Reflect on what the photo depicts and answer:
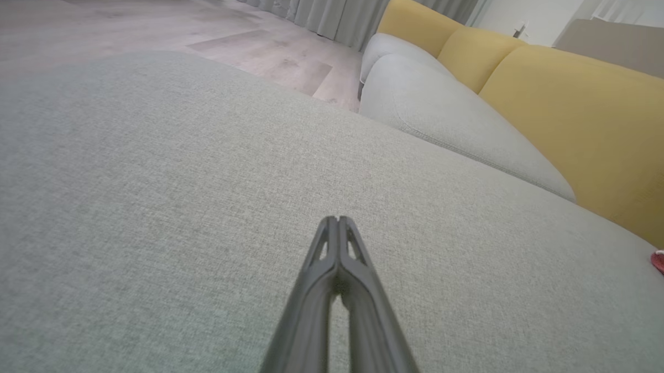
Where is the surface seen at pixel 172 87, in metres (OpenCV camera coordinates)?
(-0.171, -0.107, 0.294)

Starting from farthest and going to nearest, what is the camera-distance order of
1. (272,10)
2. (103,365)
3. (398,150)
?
(272,10)
(398,150)
(103,365)

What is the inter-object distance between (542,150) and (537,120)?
0.157 metres

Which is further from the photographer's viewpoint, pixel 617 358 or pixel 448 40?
pixel 448 40

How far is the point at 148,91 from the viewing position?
0.896 feet

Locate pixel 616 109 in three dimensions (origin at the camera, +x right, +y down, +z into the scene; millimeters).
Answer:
(804, -220, 729)

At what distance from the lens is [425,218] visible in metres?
0.244

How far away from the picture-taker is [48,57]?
0.959 m

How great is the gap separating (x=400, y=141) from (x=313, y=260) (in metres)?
0.330

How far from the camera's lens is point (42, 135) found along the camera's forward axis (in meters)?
0.183

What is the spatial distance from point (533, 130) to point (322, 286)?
49.14 inches

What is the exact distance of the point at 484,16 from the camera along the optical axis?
2.736 meters

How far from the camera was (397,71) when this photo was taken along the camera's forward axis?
1.076 m

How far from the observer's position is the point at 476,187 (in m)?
0.334

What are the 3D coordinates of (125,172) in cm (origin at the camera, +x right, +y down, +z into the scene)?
(-13.8, -1.0, 18.0)

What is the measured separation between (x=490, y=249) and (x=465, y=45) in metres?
2.262

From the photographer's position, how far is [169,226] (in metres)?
0.160

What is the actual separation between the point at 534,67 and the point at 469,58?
0.777 meters

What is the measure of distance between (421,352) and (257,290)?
10.2cm

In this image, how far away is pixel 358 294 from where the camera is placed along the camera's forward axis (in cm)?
7.0

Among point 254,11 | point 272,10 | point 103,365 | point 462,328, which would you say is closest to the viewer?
point 103,365

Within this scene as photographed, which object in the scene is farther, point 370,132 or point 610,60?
point 610,60

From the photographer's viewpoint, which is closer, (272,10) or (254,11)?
(254,11)
